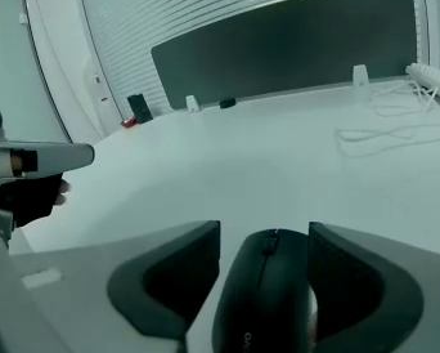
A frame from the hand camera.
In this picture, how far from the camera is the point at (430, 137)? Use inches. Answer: 6.3 in
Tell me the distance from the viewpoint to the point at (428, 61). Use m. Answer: 0.254 m
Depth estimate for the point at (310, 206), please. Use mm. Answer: 182 mm
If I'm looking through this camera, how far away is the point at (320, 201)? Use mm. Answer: 180 mm
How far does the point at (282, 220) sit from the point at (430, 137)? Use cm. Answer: 23.0 cm
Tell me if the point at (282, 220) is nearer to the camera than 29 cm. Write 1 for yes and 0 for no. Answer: 1
